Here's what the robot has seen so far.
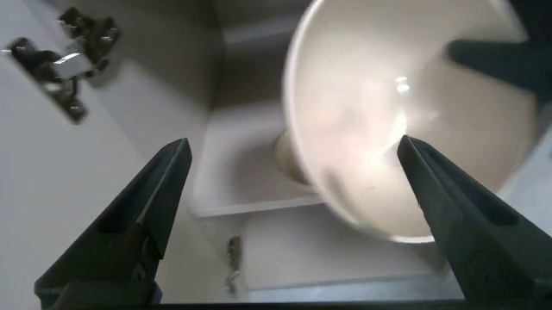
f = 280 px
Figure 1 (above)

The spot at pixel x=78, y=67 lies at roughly 0.208 m from the camera.
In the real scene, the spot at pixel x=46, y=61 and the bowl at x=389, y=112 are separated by 0.241 m, point to point.
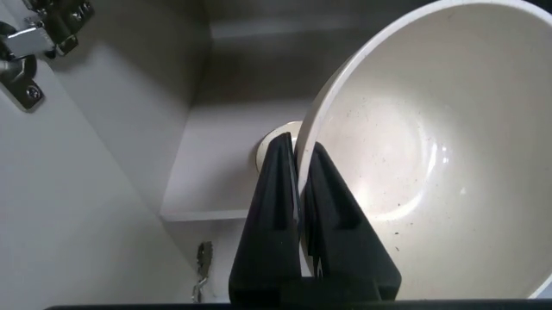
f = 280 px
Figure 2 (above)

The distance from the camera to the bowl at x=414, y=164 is 0.170 m.
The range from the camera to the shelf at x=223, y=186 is 0.371 m.
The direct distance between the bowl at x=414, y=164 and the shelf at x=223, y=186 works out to 0.254 m.
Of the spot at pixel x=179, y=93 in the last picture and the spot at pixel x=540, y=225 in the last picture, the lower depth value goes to the spot at pixel x=540, y=225 in the last picture.
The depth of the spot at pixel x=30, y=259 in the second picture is 0.177 m.
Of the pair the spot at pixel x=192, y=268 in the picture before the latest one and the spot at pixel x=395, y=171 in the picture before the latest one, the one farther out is the spot at pixel x=192, y=268 in the picture before the latest one.
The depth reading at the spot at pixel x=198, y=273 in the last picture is 0.460 m.
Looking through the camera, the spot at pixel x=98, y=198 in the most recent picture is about 0.239 m away.
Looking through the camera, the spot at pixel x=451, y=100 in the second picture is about 0.159 m away.
